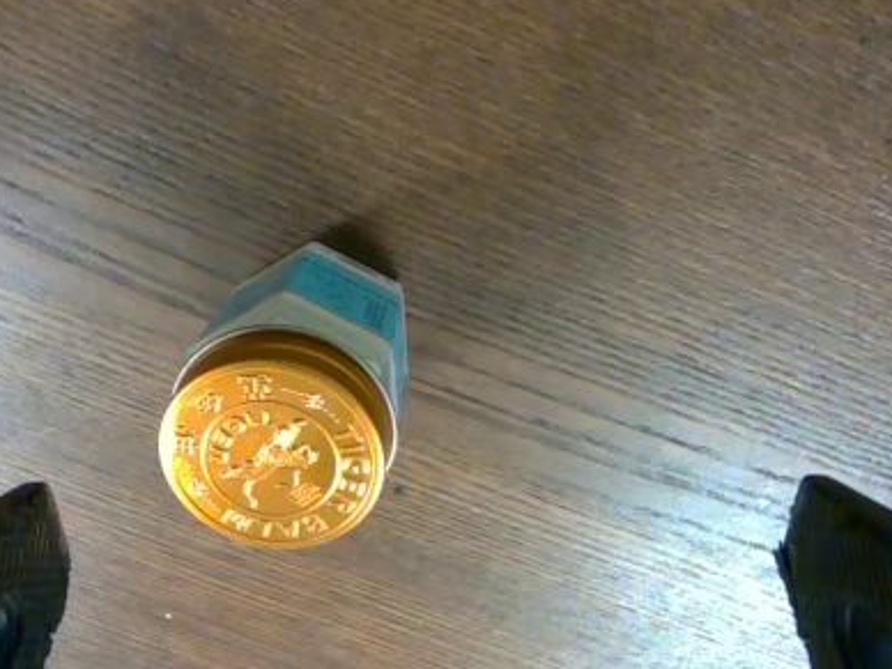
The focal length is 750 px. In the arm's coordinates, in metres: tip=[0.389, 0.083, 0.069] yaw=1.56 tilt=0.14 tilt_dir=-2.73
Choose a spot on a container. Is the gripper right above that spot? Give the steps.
Container: at (279, 428)
Going straight down, the gripper lands at: (447, 293)
Gap right in the picture ~ -0.026 m
Gap up in the picture ~ -0.004 m
Picture right, in the arm's axes = (cos(yaw), sin(yaw)) = (cos(1.56), sin(1.56)) = (0.011, 1.000)
Picture up, in the arm's axes = (-sin(yaw), cos(yaw)) = (-1.000, 0.011)
Move = gap right * picture right + gap up * picture up = -0.026 * (0.011, 1.000) + (-0.004) * (-1.000, 0.011) = (0.004, -0.026) m
Target = tip + move = (0.389, 0.083) + (0.004, -0.026) = (0.393, 0.057) m
Length of the move = sqrt(0.004**2 + (-0.026)**2) = 0.026 m
Lined up (within 0.02 m)? 0.026 >= 0.02, so no
